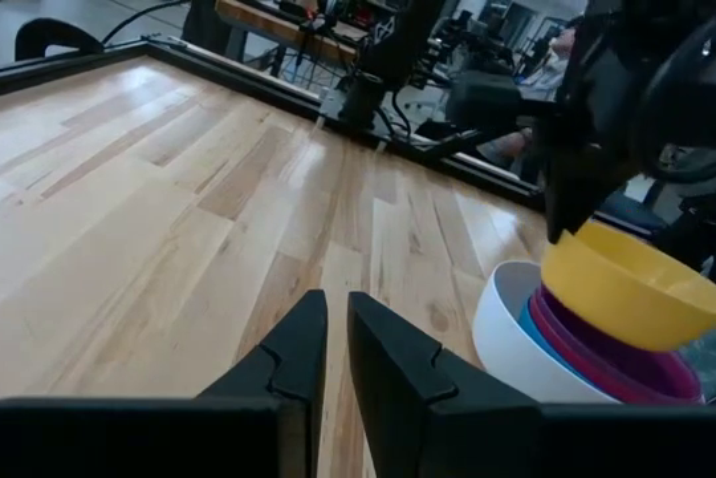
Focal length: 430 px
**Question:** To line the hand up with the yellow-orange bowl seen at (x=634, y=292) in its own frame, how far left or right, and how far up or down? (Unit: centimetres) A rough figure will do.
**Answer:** 20 centimetres right and 6 centimetres down

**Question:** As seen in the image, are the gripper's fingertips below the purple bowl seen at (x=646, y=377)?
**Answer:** no

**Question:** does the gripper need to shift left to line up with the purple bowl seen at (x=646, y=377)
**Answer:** no

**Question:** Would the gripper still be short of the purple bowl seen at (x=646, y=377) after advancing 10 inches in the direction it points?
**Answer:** no

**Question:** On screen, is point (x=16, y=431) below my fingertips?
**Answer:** yes

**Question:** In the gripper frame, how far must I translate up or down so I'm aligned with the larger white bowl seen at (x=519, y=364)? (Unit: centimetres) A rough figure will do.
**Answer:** 12 centimetres down

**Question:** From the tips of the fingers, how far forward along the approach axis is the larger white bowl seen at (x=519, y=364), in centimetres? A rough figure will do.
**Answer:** ~15 centimetres

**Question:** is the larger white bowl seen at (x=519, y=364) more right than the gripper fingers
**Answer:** yes

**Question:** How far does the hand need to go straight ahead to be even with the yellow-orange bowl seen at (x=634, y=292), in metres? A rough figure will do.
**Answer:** ~0.14 metres

